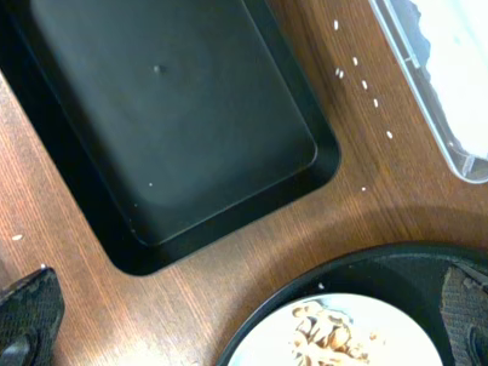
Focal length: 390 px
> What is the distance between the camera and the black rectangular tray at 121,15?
approx. 30.8 cm
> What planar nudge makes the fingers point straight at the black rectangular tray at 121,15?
left 10.5 cm, up 3.2 cm
